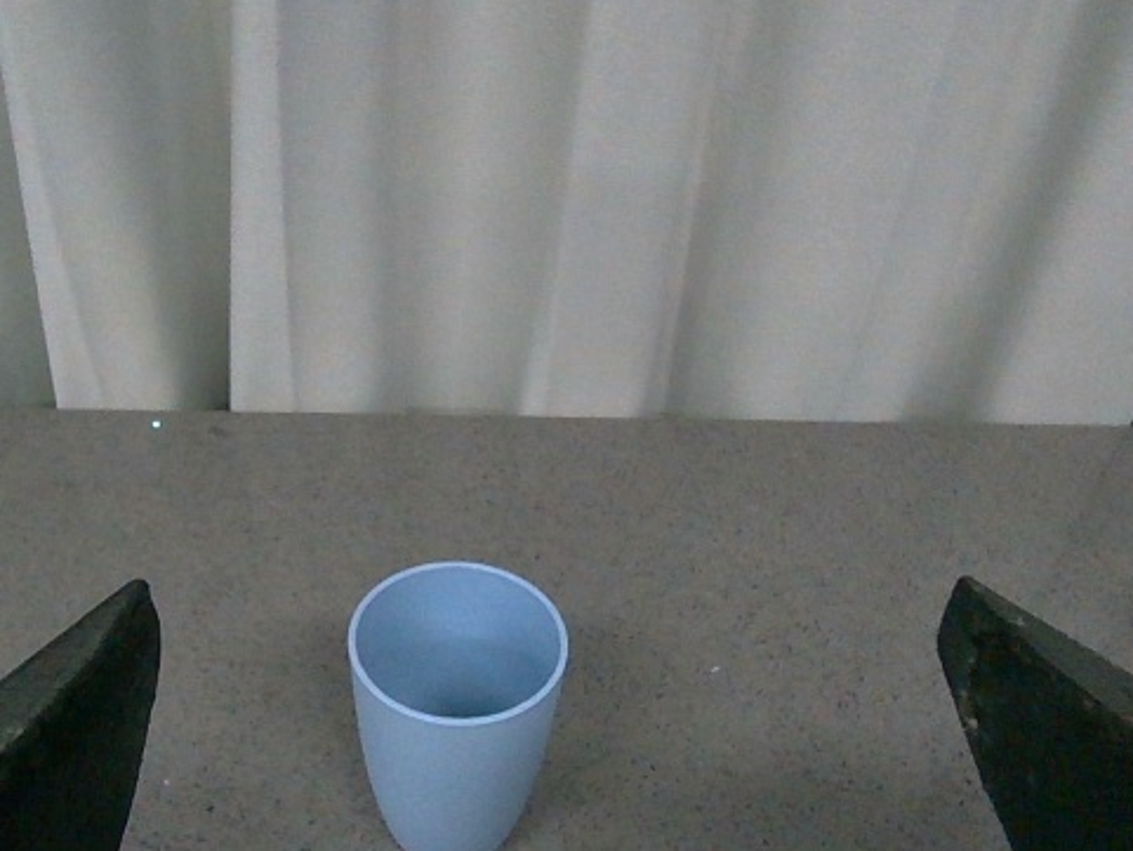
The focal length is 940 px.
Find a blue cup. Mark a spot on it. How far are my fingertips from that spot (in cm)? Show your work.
Where the fingertips would meet: pixel (534, 615), depth ≈ 10.2 cm
Blue cup: pixel (455, 640), depth ≈ 39.1 cm
Ahead = object depth − fingertip depth = 39.1 − 10.2 = 28.9 cm
Right of the fingertips ≈ -0.7 cm
Down from the fingertips ≈ 7.1 cm
Distance = √(ahead² + right² + down²) = √(28.9² + (-0.7)² + 7.1²) = 29.8 cm
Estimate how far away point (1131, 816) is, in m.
0.08
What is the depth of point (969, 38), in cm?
52.7
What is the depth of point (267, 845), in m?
0.38
